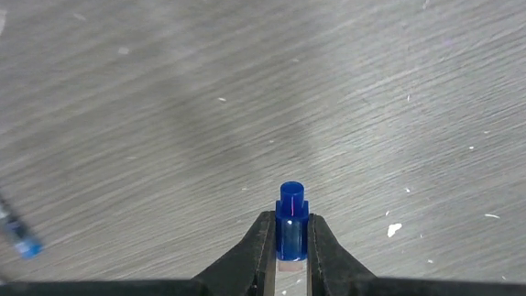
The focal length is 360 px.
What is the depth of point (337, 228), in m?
0.226
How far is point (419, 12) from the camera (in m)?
0.185
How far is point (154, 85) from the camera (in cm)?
18.9
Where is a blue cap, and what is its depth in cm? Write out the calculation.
Pixel: (291, 210)
Edge pixels: (292, 181), (292, 260)
Size in the image = 260 − 181 = 79 px
Real size ≈ 3.1 cm
Depth = focal length × real size ÷ size in the image = 360 × 3.1 ÷ 79 = 14.1 cm
